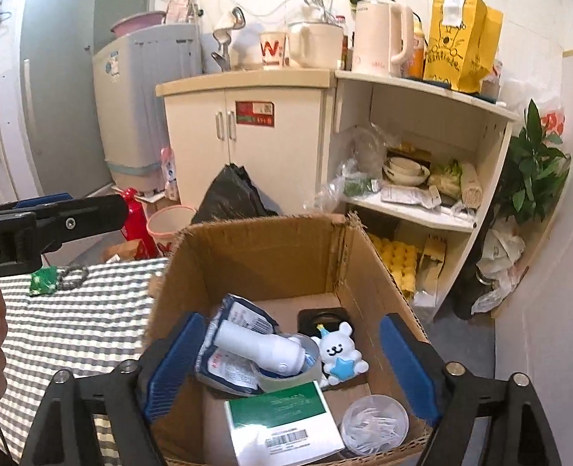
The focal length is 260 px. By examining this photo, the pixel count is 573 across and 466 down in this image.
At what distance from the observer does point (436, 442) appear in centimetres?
3.9

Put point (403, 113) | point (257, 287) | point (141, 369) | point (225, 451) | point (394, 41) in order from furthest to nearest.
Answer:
1. point (403, 113)
2. point (394, 41)
3. point (257, 287)
4. point (225, 451)
5. point (141, 369)

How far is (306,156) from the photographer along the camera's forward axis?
0.721 m

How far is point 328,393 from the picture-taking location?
0.856 feet

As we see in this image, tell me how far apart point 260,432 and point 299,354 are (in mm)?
102

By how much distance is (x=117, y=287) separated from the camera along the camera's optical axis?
356mm

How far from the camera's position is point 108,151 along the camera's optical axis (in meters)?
1.108

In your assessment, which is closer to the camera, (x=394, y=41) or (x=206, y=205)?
(x=394, y=41)

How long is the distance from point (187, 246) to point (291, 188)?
1.760ft

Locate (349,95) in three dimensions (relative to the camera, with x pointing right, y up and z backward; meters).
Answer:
(0.177, 0.393, -0.653)

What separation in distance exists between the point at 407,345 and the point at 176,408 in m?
0.217

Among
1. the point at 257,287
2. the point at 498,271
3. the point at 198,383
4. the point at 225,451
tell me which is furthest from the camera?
the point at 498,271

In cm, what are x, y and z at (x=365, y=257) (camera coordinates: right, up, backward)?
(9.1, -2.8, -29.1)

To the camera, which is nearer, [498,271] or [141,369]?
[141,369]

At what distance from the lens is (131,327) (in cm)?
29.5

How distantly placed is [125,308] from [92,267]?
0.495 ft

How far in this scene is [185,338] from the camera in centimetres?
9.0

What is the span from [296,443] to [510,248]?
91.2cm

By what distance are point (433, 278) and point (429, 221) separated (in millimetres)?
371

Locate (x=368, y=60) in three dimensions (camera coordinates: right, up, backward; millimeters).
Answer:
(217, 471, -569)

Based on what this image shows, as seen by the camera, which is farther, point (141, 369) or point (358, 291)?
point (358, 291)

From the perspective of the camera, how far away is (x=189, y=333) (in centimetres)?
9.4

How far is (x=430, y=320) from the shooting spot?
863 millimetres
